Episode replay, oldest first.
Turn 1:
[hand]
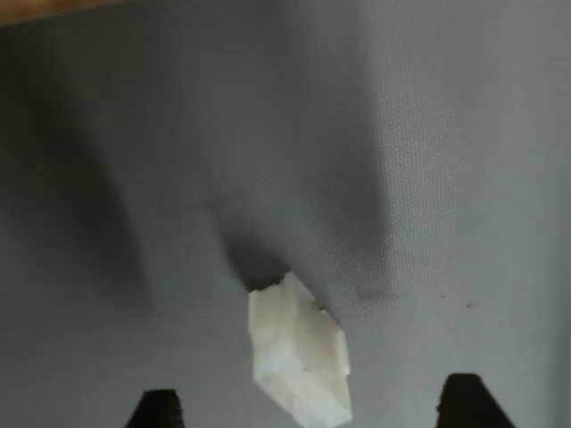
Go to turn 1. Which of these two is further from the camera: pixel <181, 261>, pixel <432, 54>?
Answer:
pixel <181, 261>
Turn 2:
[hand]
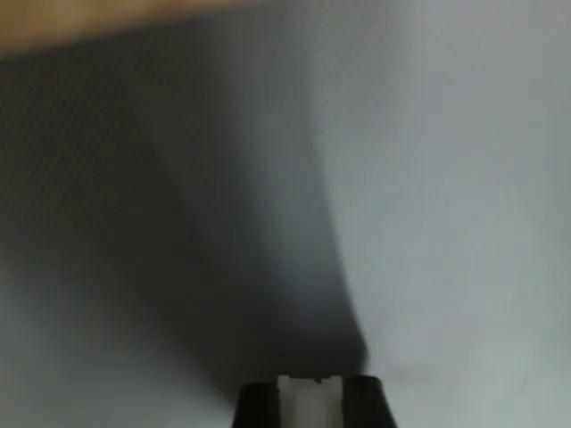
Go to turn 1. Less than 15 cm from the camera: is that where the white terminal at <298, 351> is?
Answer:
yes
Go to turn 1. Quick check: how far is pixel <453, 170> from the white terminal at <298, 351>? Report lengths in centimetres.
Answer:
~4.9 cm
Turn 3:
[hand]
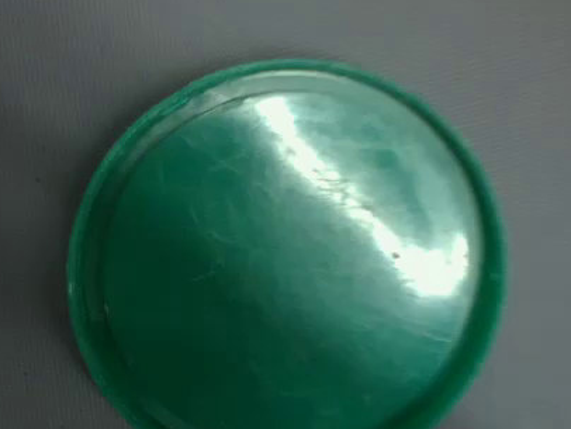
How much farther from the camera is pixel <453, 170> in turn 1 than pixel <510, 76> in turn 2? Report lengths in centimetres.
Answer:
3.4 cm
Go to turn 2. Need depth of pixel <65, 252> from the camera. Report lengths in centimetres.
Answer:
~9.3 cm
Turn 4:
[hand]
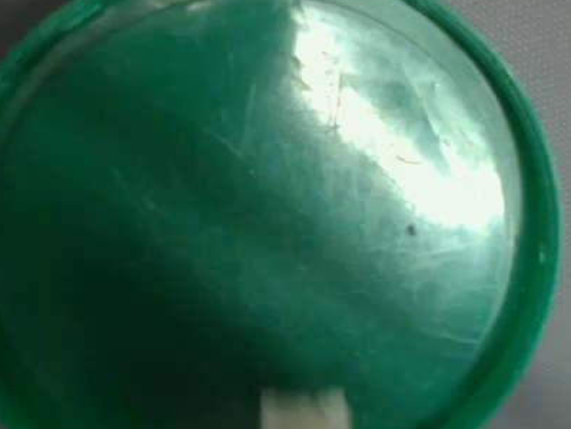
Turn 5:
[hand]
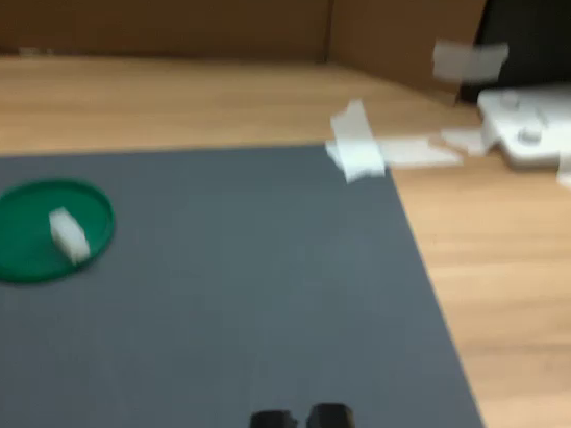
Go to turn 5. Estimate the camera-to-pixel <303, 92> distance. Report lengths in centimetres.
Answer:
~53.7 cm
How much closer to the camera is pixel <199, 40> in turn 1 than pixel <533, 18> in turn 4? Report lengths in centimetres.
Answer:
3.2 cm
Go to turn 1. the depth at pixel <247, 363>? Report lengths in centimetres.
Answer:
~13.8 cm
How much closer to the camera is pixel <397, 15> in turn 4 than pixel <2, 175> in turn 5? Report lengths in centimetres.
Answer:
32.1 cm
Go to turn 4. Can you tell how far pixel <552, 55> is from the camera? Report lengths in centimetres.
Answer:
~12.9 cm
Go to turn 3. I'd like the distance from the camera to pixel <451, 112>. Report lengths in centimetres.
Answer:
~18.0 cm
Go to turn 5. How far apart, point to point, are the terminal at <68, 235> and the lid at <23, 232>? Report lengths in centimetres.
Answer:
~4.3 cm
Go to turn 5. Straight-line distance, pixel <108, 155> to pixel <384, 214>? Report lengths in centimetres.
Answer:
~20.5 cm
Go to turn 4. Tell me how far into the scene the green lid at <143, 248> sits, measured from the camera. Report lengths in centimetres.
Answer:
~12.8 cm
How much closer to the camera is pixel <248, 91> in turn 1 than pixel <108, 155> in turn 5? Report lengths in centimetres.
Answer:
36.4 cm
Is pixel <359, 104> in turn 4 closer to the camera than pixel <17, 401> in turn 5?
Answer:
yes
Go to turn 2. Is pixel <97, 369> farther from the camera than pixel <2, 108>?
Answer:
yes
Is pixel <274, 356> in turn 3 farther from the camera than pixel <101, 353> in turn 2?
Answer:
yes
